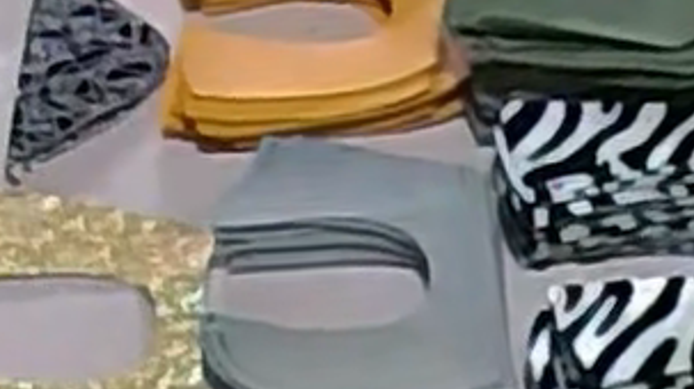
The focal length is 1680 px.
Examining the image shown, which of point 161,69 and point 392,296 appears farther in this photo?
point 161,69

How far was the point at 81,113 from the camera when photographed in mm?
779

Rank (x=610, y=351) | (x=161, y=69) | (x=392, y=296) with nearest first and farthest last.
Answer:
1. (x=610, y=351)
2. (x=392, y=296)
3. (x=161, y=69)

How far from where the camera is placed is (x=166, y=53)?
799 mm

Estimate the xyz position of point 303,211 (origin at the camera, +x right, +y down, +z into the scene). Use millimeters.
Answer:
(-19, 7, 723)

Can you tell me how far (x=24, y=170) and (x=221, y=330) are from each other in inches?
5.63

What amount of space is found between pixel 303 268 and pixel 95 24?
186 mm

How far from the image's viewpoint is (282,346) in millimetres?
671

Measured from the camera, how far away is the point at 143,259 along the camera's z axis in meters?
0.718

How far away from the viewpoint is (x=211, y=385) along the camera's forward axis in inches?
26.33

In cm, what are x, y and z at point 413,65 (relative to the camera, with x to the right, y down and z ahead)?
(3.1, -6.1, 78.9)

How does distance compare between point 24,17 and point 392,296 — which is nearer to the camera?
point 392,296

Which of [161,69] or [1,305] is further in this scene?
[161,69]

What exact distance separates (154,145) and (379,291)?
13.2cm

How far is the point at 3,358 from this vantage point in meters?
0.682

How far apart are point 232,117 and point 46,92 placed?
91mm

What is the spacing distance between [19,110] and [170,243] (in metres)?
0.116

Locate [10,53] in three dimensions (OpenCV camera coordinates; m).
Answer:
(-0.164, -0.068, 0.807)

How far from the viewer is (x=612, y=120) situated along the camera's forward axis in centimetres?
73.1

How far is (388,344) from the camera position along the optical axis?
2.215 feet

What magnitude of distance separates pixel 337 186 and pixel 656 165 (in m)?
0.135

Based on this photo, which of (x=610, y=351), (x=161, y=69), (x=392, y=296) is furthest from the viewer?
(x=161, y=69)

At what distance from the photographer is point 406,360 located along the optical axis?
669 mm
